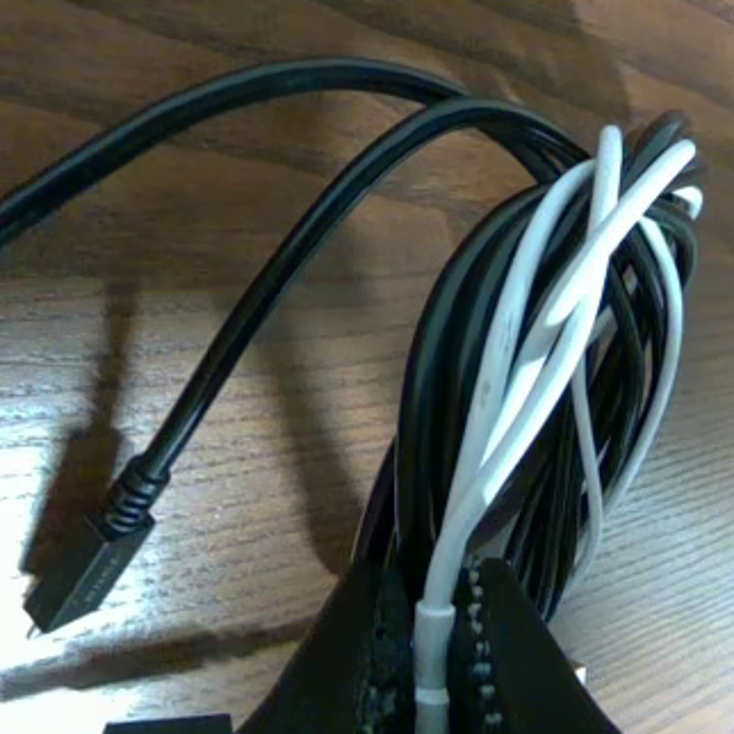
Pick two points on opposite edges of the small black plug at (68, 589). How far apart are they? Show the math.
Real size ≈ 1.9 cm
Endpoints: (39, 630), (111, 530)
Size in pixels = √((111 − 39)² + (630 − 530)²) = 123 px
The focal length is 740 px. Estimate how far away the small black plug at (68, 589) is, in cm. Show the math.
Depth = focal length × real size ÷ size in pixels = 740 × 1.9 ÷ 123 = 11.4 cm
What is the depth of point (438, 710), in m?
0.080
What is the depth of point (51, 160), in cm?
10.1
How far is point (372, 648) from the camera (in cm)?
7.2
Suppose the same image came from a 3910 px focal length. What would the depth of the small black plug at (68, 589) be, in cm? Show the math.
Depth = focal length × real size ÷ size in pixels = 3910 × 1.9 ÷ 123 = 60.4 cm
